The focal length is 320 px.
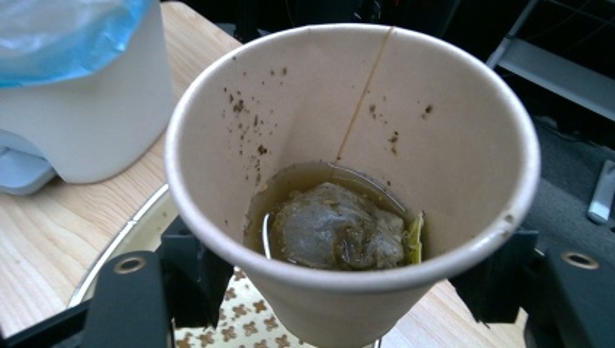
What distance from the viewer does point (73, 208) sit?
1.008ft

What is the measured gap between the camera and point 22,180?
284 mm

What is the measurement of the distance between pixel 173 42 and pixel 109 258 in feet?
1.583

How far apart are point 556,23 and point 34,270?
2034 mm

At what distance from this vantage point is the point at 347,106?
0.364 ft

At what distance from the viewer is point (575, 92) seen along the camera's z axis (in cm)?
147.1

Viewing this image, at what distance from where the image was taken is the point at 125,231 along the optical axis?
163 mm

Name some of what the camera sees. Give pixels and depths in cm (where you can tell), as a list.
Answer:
- bucket [106, 121]: 29.1 cm
- wet tea bag [337, 229]
- paper cup [348, 145]

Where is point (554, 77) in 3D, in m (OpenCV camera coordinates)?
(1.193, -0.463, 1.506)

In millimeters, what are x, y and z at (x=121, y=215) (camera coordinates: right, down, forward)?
(-184, 41, 311)

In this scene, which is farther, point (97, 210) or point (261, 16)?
point (261, 16)

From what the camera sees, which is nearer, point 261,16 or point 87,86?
point 87,86

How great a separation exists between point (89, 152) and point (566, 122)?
2.254m

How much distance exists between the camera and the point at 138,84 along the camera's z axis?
1.005 feet

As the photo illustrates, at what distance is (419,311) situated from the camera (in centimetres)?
29.4

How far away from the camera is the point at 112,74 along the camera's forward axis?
268 millimetres

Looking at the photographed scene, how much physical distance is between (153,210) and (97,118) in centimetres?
16.4

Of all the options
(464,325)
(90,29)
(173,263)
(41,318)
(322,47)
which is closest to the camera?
(173,263)
